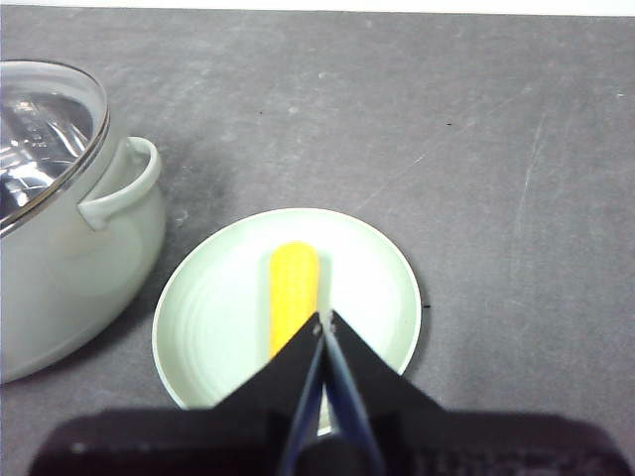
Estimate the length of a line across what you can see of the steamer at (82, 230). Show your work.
True size ≈ 21.6 cm
Edges: (82, 70), (82, 345)
Apparent size = 345 − 70 = 275 px
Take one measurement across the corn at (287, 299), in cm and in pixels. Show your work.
True size ≈ 3.6 cm
Edges: (269, 299), (317, 299)
Apparent size = 317 − 269 = 48 px
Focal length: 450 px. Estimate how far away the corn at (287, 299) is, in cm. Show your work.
Distance = focal length × true size ÷ apparent size = 450 × 3.6 ÷ 48 = 33.8 cm
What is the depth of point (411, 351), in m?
0.306
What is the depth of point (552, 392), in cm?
30.8
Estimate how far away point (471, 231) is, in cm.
40.5
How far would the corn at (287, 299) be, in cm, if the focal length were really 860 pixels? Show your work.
Distance = focal length × true size ÷ apparent size = 860 × 3.6 ÷ 48 = 64.5 cm
